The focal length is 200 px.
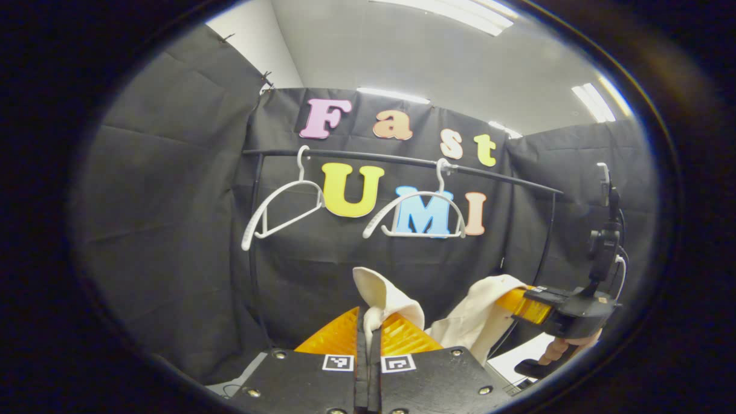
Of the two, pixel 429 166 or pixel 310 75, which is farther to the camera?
pixel 310 75

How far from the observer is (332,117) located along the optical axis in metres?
1.075

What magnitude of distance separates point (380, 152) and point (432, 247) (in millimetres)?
706

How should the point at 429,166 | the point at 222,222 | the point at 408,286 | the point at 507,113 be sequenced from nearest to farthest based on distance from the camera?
the point at 429,166, the point at 222,222, the point at 408,286, the point at 507,113

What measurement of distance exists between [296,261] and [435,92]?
2.918m

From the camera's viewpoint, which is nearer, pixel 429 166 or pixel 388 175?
pixel 429 166

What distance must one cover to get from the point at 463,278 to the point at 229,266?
1.485 metres

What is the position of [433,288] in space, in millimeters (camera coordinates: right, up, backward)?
(413, -578, -1062)

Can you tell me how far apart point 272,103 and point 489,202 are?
64.44 inches

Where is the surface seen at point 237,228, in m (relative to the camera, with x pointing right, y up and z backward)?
(-0.759, -0.140, -0.936)

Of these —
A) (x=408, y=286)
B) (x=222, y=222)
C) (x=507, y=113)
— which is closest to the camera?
(x=222, y=222)

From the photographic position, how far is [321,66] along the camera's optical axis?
197.3cm

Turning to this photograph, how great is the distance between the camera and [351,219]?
1011 millimetres

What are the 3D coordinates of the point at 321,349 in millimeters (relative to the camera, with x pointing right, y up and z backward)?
(-25, -87, -75)

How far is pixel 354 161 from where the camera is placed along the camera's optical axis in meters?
1.052

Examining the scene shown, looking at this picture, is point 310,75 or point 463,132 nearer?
point 463,132

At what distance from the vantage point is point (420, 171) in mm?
1104

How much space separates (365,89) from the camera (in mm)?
2476

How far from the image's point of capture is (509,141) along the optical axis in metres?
1.137

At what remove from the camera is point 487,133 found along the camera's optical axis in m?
1.181

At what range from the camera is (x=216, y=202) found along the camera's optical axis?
801 millimetres

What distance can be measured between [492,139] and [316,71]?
2.544 m

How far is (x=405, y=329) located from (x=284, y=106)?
54.41 inches
